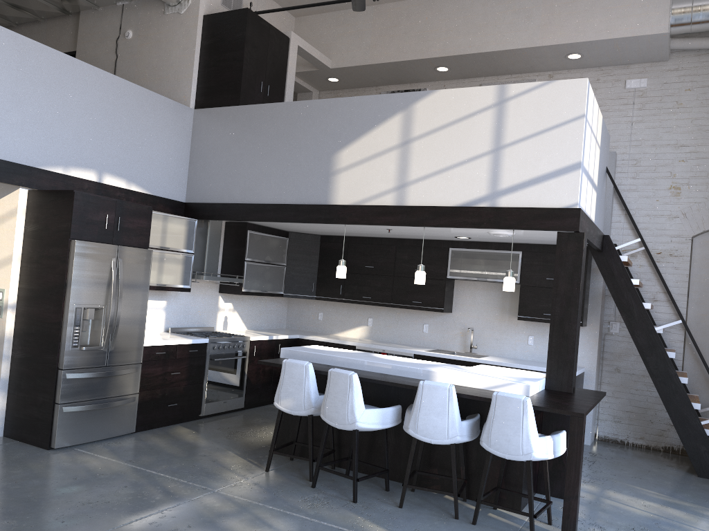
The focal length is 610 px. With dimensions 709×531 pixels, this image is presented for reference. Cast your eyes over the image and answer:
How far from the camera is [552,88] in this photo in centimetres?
526

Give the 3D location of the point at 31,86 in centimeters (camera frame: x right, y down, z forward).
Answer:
(-284, -166, 540)

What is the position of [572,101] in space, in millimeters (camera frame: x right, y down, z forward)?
(1842, -1467, 5178)

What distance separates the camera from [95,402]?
541 centimetres

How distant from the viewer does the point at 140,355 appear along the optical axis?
5.83 m

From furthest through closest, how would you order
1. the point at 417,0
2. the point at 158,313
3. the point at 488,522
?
the point at 417,0 > the point at 158,313 > the point at 488,522

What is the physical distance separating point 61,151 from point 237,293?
8.86 ft

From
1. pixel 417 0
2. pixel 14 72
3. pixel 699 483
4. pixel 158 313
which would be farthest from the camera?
pixel 417 0

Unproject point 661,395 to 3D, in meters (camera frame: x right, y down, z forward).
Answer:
(3.15, 1.24, 6.30)

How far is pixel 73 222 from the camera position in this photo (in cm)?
516

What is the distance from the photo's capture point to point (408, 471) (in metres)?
4.48

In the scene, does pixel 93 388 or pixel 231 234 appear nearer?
pixel 93 388

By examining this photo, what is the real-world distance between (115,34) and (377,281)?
4.62 meters

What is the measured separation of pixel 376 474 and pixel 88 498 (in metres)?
2.03

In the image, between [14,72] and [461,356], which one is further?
[461,356]

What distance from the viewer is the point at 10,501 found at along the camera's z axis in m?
3.96

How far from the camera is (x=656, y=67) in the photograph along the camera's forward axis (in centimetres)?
738

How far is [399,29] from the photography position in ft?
26.6

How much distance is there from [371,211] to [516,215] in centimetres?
140

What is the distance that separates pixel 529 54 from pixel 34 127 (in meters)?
5.55

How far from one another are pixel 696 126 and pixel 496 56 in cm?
249

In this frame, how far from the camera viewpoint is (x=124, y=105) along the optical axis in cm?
630

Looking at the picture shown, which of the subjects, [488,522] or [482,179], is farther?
[482,179]
